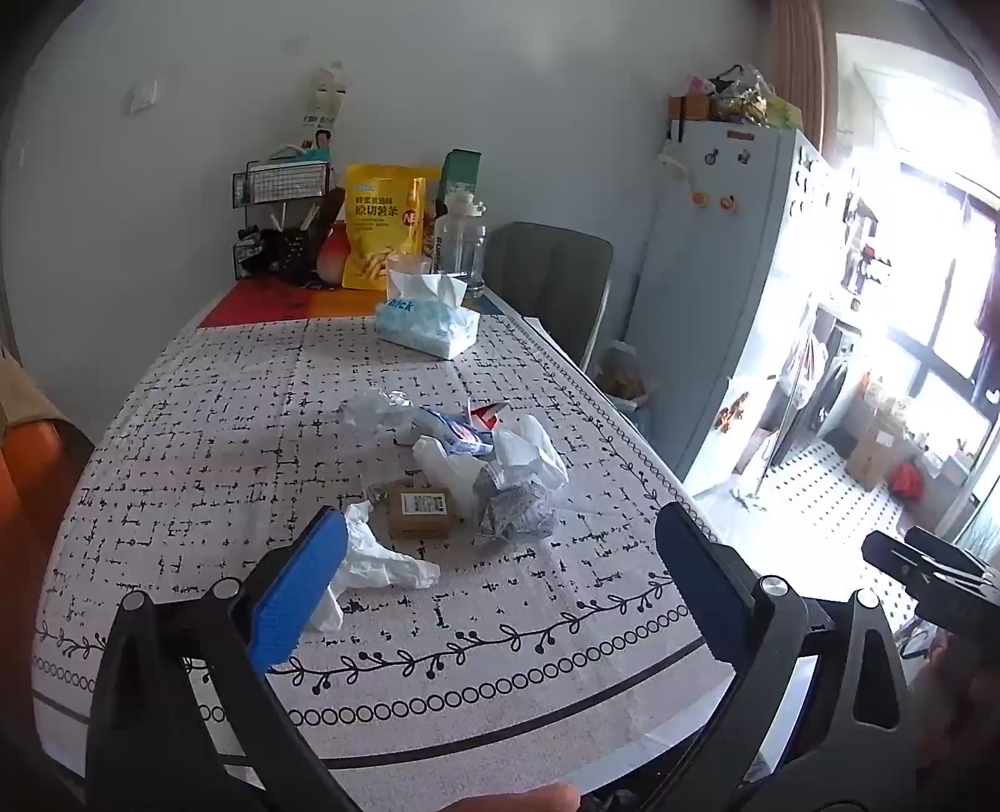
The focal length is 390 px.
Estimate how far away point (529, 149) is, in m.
1.019
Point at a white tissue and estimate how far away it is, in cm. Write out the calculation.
Location: (456, 472)
Opposite edges: (436, 486), (471, 455)
Span in the image = sqrt((471 - 436)^2 + (486 - 455)^2) = 47 px
Physical span: about 3.8 cm
Depth = focal length * physical span / span in the image = 390 * 3.8 / 47 = 31.5 cm
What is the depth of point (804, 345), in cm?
129.4
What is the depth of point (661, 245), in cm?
125.4
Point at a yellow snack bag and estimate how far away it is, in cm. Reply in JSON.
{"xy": [383, 207], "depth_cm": 72.7}
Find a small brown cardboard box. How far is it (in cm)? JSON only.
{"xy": [418, 511], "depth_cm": 27.2}
